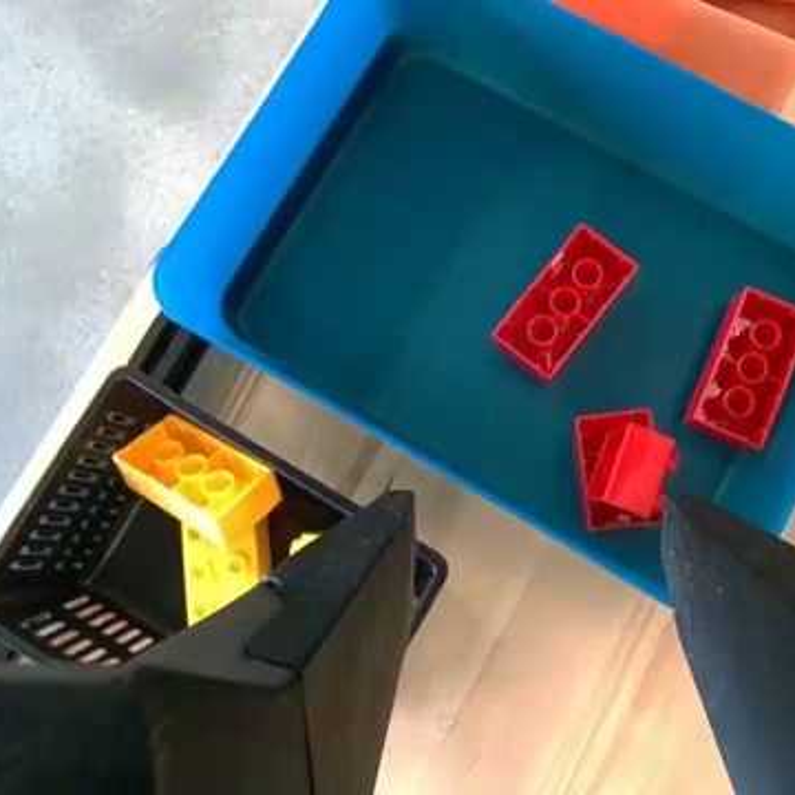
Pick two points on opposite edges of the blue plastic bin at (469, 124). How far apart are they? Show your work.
Actual span: about 19.8 cm
Edge pixels: (431, 463), (662, 61)
Apparent span = sqrt((662 - 431)^2 + (463 - 61)^2) = 464 px
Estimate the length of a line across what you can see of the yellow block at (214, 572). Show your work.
Actual span: about 3.2 cm
Edge pixels: (183, 575), (258, 570)
Apparent span = sqrt((258 - 183)^2 + (575 - 570)^2) = 75 px
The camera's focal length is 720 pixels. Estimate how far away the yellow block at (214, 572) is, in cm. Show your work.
Distance = focal length * actual span / apparent span = 720 * 3.2 / 75 = 30.7 cm
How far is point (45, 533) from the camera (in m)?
0.289
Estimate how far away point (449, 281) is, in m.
0.340
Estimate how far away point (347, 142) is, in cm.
34.7
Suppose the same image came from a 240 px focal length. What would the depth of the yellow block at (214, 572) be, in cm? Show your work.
Distance = focal length * actual span / apparent span = 240 * 3.2 / 75 = 10.2 cm
